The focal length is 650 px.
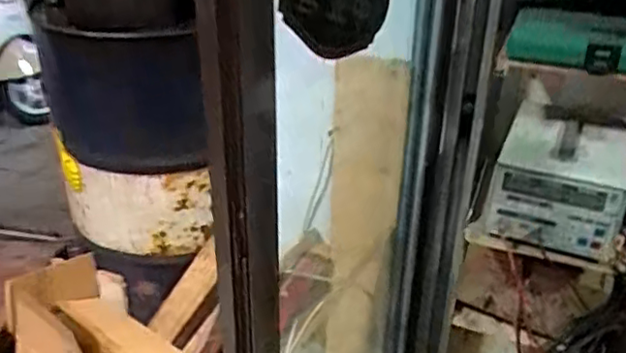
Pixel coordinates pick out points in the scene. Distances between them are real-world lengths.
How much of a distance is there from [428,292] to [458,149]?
1.245 feet

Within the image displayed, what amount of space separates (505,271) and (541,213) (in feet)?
0.73

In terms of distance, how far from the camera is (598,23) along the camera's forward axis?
1.18 meters

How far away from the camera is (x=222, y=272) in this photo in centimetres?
145.2

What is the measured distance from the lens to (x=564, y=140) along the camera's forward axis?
3.735 ft

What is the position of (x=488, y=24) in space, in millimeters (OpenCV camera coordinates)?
(346, -299, 1285)

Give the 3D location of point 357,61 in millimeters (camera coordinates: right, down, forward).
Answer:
(86, -225, 1272)

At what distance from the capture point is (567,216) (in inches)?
42.19

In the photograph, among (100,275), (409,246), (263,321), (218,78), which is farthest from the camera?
(100,275)

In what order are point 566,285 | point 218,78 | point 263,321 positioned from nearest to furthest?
point 218,78, point 263,321, point 566,285

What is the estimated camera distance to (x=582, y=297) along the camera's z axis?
3.923 feet

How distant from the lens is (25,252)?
6.239ft

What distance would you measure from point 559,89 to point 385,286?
1.939 ft

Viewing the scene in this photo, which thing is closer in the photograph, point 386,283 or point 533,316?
point 533,316

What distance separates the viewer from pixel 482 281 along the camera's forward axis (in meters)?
1.31

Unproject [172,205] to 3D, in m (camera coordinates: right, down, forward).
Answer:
(-0.340, 0.069, 1.546)

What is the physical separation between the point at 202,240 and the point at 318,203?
29.7 centimetres

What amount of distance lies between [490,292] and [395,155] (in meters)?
0.47

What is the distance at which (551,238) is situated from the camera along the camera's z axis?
3.583 ft

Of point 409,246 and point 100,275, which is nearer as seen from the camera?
point 409,246

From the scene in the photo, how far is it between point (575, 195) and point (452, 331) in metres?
0.70

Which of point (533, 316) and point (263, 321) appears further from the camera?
point (533, 316)

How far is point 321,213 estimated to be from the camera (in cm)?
160.5
